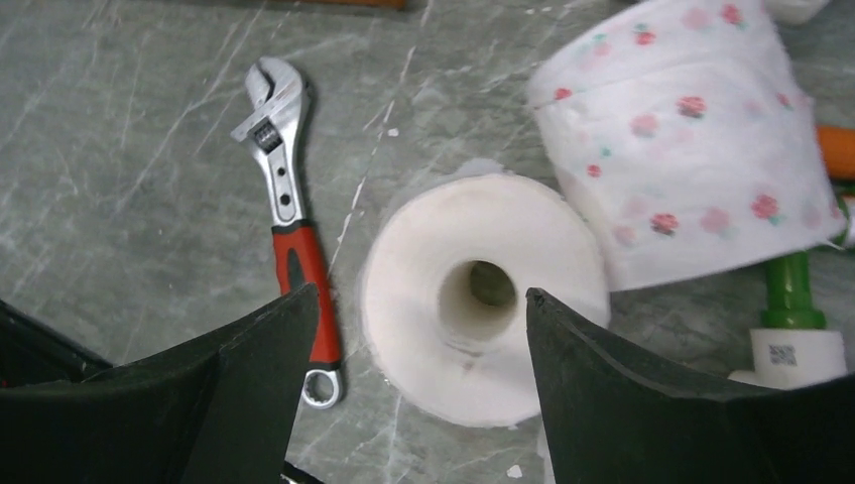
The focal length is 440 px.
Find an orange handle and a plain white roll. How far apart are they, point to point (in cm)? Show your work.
Orange handle: pixel (835, 138), depth ~ 22.9 cm
Plain white roll: pixel (447, 340), depth ~ 19.7 cm
Difference across the image ~ 22.9 cm
Depth difference = 22.9 - 19.7 = 3.2 cm
Straight-line distance = sqrt(difference across the image**2 + depth difference**2) = sqrt(22.9**2 + 3.2**2) = 23.1 cm
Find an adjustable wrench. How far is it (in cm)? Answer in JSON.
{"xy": [268, 131], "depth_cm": 31.7}
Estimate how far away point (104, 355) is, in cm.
36.3
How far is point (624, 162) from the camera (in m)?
0.188
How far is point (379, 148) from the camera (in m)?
0.312
